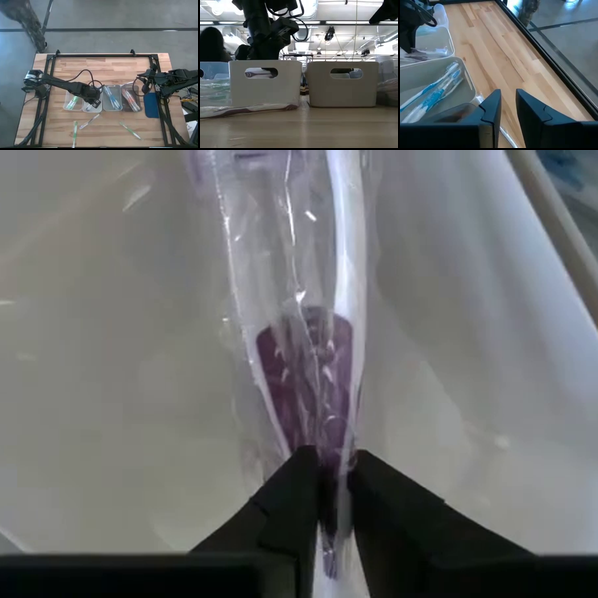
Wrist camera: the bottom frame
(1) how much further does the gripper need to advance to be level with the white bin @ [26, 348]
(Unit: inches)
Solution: about 1.4 in
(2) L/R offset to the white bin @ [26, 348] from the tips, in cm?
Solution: left 9.7 cm
